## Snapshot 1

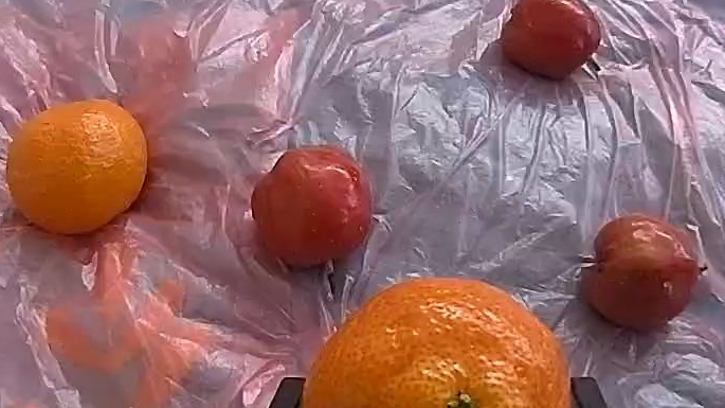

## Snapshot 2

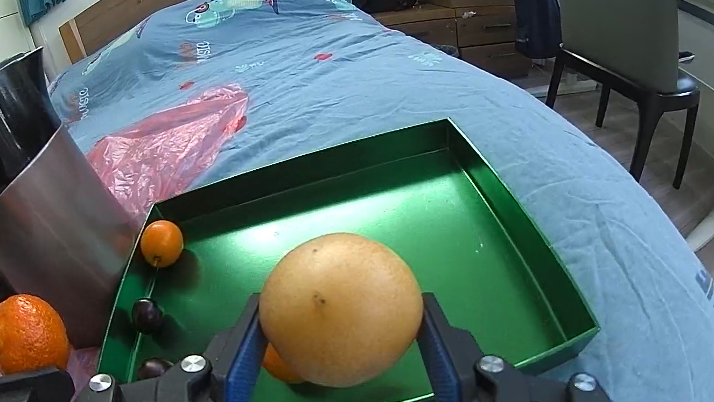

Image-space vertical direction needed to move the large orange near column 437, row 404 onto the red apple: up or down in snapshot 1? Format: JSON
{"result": "up"}
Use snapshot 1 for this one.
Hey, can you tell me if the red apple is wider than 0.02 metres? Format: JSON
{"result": true}
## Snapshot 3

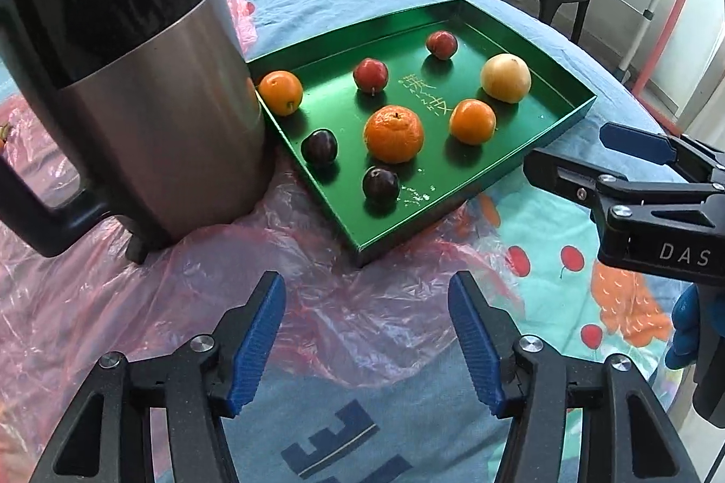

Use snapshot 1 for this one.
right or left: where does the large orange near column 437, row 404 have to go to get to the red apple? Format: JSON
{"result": "left"}
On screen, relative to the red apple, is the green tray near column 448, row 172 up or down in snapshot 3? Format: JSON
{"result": "down"}
